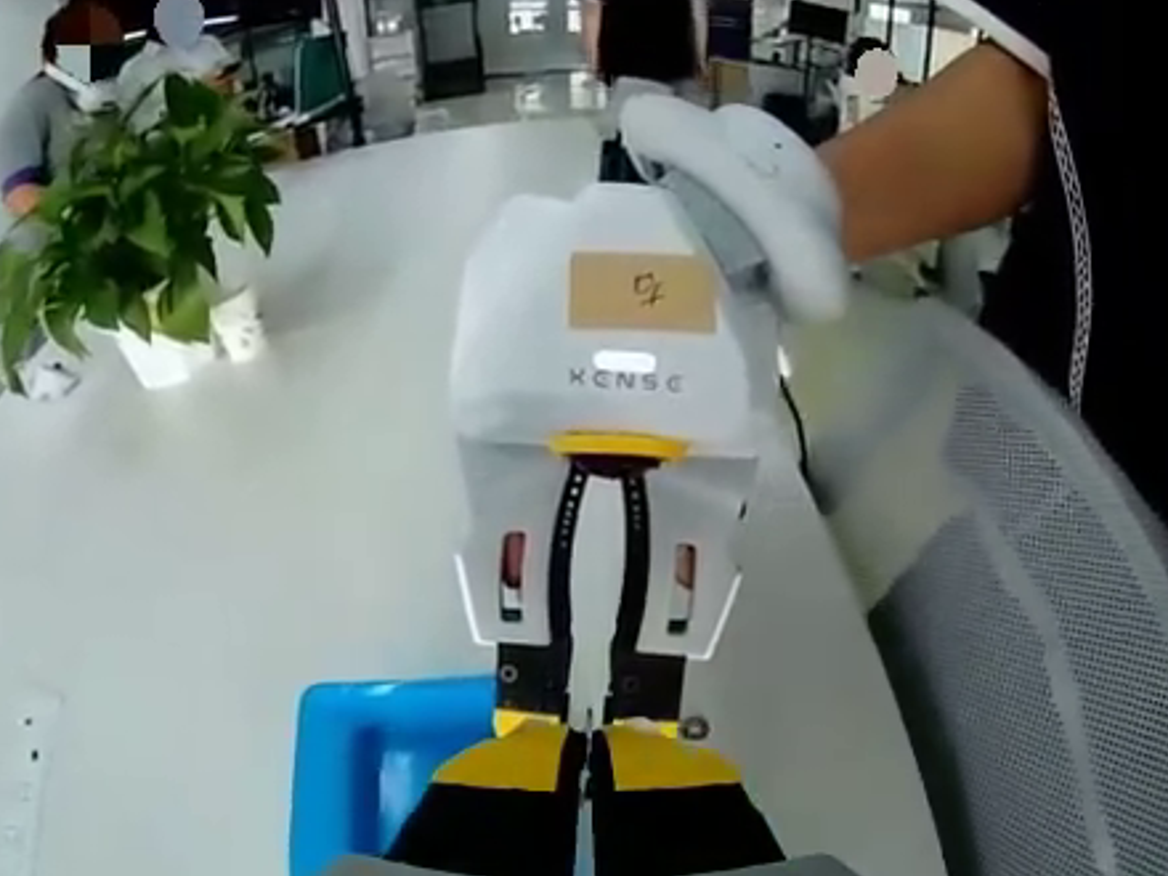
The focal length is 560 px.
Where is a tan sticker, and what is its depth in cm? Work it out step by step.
Pixel: (619, 288)
Edge pixels: (569, 293), (715, 293)
Apparent span = 715 − 569 = 146 px
Real span ≈ 2.6 cm
Distance from the camera = focal length × real span ÷ apparent span = 560 × 2.6 ÷ 146 = 10.0 cm
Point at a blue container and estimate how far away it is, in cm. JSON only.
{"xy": [372, 744], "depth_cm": 26.2}
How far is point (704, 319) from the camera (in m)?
0.093
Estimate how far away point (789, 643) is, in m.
0.300
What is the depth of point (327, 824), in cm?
21.0
